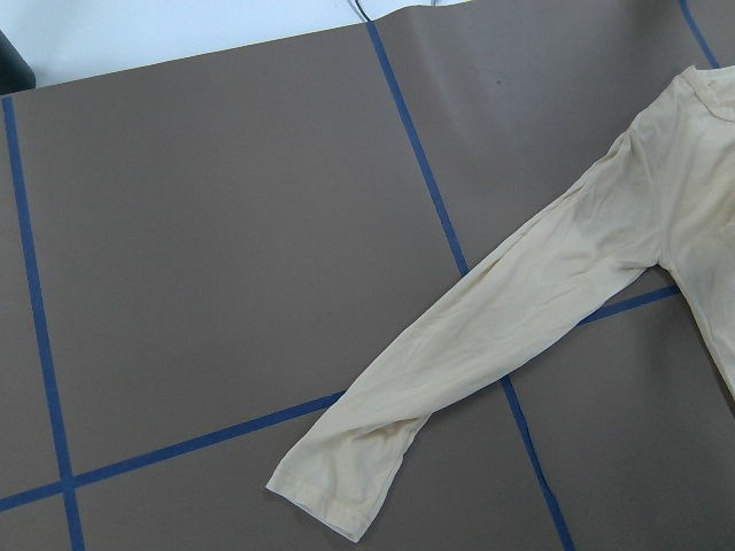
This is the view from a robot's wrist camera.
(1) Estimate how far from the lens the point at (x=354, y=119) is. Measure in millimetres. Number only.
Solution: 582
(2) How far away from the viewer does the point at (x=420, y=459) sit, in millimetres? Number only.
Solution: 489
(3) The point at (x=470, y=274) is how far from the camera, in millimetres? Number only.
Solution: 539
(4) depth from camera for the point at (x=733, y=517)
Measure in millimetres. Number only.
Solution: 497
(5) the camera and the point at (x=304, y=463) less than 190 millimeters apart? Return a boolean.
Solution: false
